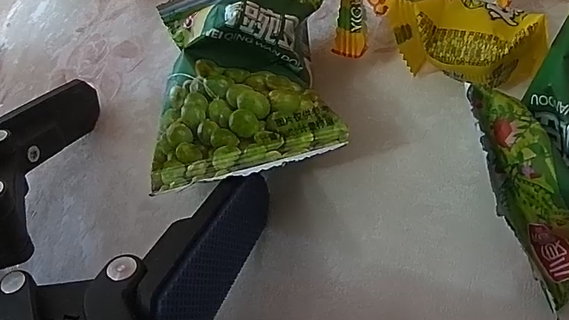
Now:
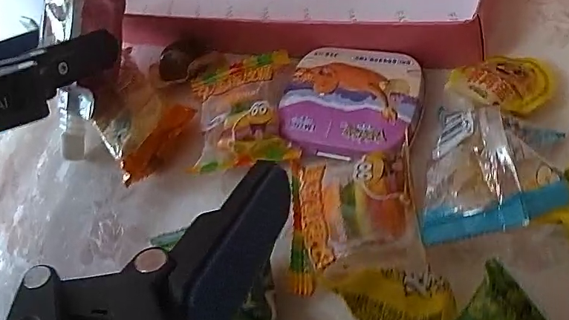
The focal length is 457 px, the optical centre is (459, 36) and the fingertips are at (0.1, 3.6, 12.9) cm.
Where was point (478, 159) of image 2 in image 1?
out of view
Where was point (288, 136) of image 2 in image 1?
out of view
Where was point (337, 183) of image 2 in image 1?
out of view
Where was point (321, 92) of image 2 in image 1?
out of view
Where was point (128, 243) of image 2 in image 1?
[113, 61]
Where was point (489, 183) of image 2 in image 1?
out of view
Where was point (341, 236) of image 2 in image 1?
out of view
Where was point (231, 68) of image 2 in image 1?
out of view
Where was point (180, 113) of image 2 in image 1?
out of view
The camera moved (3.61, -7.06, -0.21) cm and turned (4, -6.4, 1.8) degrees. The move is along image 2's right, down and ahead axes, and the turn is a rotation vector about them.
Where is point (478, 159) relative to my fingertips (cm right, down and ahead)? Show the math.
In image 1: out of view, so can't triangulate
Depth by eye ~ 13.6 cm
Right of the camera = (x - centre x) * depth / focal length = (478 - 459) * 13.6 / 457 = 0.6 cm
Down from the camera = (y - centre y) * depth / focal length = (159 - 36) * 13.6 / 457 = 3.7 cm
Offset = (right, down, depth) - fingertips = (0.6, 3.7, 13.6) - (0.1, 3.6, 12.9) = (0.5, 0.1, 0.7) cm
If I closed now, would that point be between the fingertips? maybe
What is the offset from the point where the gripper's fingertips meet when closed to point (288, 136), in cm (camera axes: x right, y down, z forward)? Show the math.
In image 1: out of view, so can't triangulate
Depth by eye ~ 16.5 cm
Right of the camera ~ -6.6 cm
Down from the camera ~ 3.9 cm
Offset = (right, down, depth) - fingertips = (-6.6, 3.9, 16.5) - (0.1, 3.6, 12.9) = (-6.7, 0.3, 3.6) cm
If I closed now, would that point be between the fingertips? no
